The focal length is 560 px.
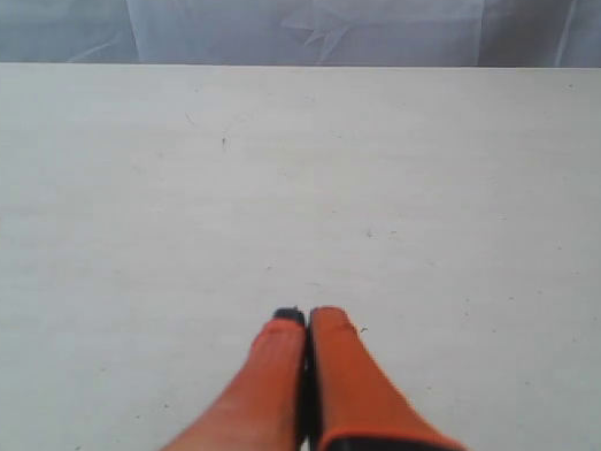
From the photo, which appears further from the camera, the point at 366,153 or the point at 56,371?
the point at 366,153

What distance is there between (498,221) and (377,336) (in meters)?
0.149

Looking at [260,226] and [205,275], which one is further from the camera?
[260,226]

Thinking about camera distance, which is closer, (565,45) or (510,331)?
(510,331)

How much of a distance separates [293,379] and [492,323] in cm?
28.5

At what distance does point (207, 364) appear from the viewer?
0.327 m

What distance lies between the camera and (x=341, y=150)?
0.507m

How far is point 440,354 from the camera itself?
329 millimetres

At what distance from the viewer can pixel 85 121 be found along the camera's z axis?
0.553 m

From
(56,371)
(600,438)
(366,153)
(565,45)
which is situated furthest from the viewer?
(565,45)

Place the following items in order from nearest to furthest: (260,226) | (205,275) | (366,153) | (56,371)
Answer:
(56,371) < (205,275) < (260,226) < (366,153)

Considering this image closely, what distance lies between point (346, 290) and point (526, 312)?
0.368ft

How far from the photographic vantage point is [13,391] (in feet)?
1.034

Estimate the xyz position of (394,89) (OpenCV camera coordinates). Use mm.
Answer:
(102, -148, 605)

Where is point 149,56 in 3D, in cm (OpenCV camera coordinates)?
(-20.9, -23.4, 78.3)

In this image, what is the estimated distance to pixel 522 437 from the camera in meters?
0.289

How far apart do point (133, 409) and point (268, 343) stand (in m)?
0.236

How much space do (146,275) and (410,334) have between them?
17.7 centimetres

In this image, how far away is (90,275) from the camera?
1.259 ft

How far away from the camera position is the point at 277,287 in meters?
0.373

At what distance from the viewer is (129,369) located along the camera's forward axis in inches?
12.78

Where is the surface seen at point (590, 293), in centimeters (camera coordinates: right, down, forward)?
(18.6, 4.4, 36.5)

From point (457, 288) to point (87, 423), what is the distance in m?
0.230
